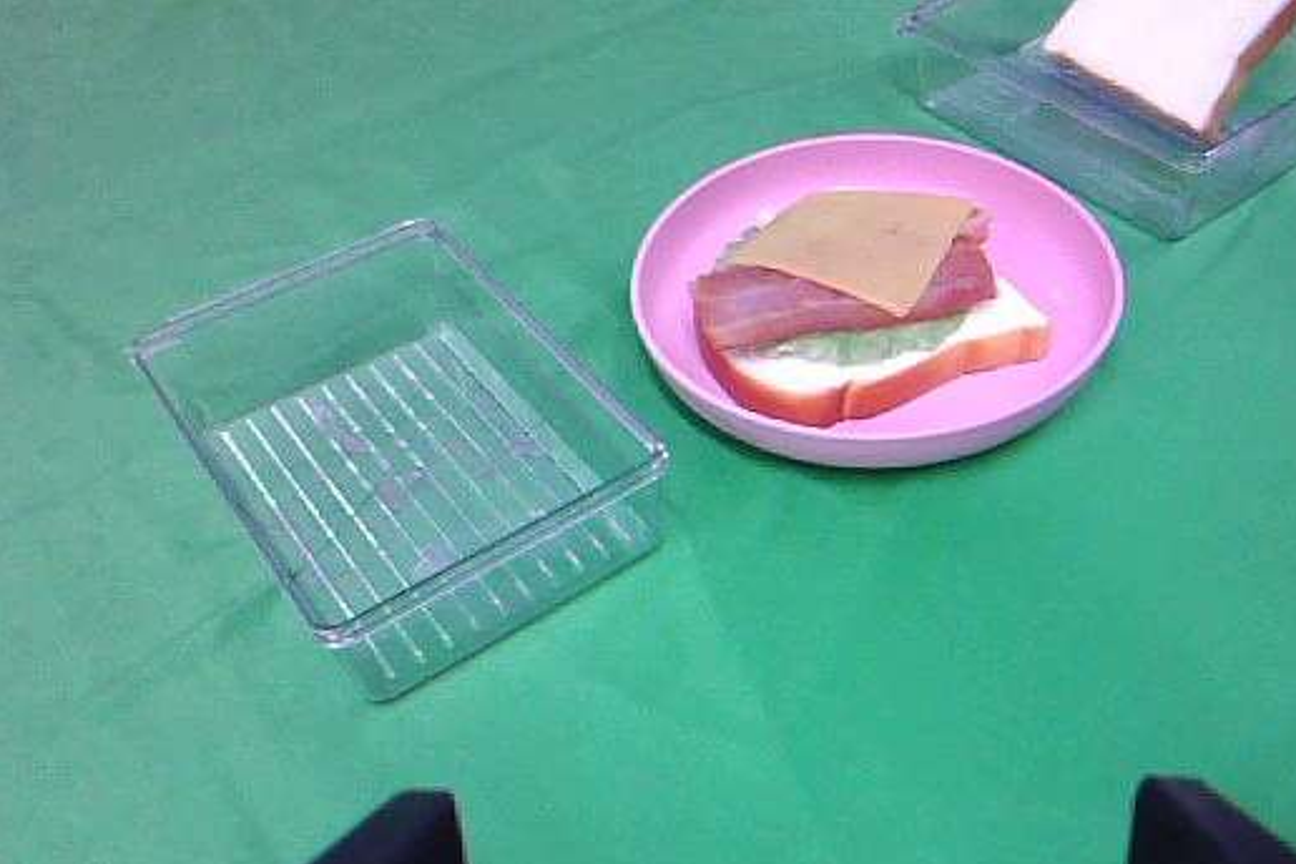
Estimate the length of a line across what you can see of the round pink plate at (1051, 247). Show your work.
True size ≈ 20.8 cm
Edge pixels: (631, 300), (1123, 300)
Size in pixels = 1123 - 631 = 492 px
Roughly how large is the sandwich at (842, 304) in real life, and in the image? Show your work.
True size ≈ 13.0 cm
Edge pixels: (704, 353), (986, 254)
Size in pixels = sqrt((986 - 704)^2 + (353 - 254)^2) = 299 px
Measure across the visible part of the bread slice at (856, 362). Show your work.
True size ≈ 13.8 cm
Edge pixels: (727, 388), (1048, 326)
Size in pixels = sqrt((1048 - 727)^2 + (388 - 326)^2) = 327 px
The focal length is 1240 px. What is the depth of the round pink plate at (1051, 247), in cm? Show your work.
Depth = focal length * true size / size in pixels = 1240 * 20.8 / 492 = 52.4 cm
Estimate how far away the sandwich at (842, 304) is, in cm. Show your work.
Depth = focal length * true size / size in pixels = 1240 * 13.0 / 299 = 53.9 cm
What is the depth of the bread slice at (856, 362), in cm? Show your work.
Depth = focal length * true size / size in pixels = 1240 * 13.8 / 327 = 52.3 cm
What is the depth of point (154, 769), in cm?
41.6
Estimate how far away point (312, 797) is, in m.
0.408
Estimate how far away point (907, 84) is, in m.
0.695
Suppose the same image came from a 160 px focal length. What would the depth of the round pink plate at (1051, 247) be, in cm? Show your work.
Depth = focal length * true size / size in pixels = 160 * 20.8 / 492 = 6.8 cm
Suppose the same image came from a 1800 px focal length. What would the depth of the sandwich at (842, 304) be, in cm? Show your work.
Depth = focal length * true size / size in pixels = 1800 * 13.0 / 299 = 78.3 cm
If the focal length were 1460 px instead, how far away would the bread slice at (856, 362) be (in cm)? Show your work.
Depth = focal length * true size / size in pixels = 1460 * 13.8 / 327 = 61.6 cm
